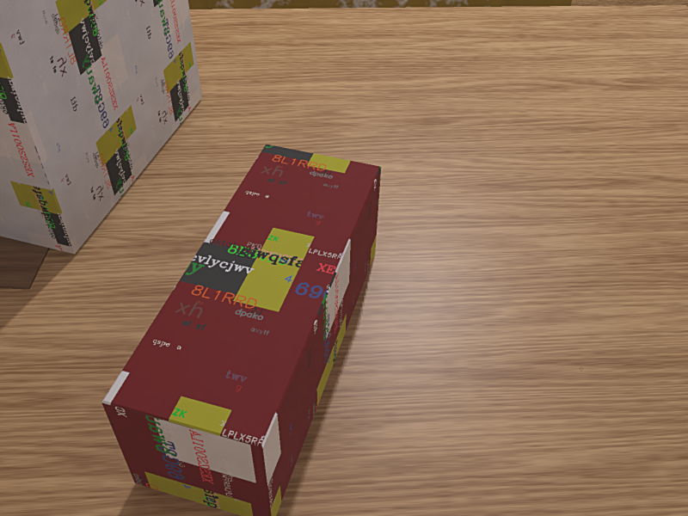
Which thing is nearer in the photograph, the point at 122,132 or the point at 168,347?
the point at 168,347

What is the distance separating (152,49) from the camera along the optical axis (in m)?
0.492

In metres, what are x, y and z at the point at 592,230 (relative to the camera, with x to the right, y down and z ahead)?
(0.173, -0.019, 0.482)

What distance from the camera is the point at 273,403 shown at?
0.962 ft

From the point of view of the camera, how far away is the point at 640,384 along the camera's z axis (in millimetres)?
392

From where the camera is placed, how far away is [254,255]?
0.355 metres

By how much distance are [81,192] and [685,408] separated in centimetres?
38.3

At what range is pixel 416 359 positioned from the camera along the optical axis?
0.402 meters

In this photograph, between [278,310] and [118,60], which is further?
[118,60]

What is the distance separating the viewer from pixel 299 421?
13.37 inches

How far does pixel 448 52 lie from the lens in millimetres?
653

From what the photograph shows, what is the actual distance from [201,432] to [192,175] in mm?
272

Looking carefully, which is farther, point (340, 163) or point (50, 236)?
point (50, 236)

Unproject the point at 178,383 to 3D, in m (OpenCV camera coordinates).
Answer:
(-0.071, 0.054, 0.300)

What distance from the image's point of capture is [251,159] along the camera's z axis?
0.532m

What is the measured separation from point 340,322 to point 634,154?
30.2 centimetres

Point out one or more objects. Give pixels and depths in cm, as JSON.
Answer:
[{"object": "box", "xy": [249, 335], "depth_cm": 31.9}]

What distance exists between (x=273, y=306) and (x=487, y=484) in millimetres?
140
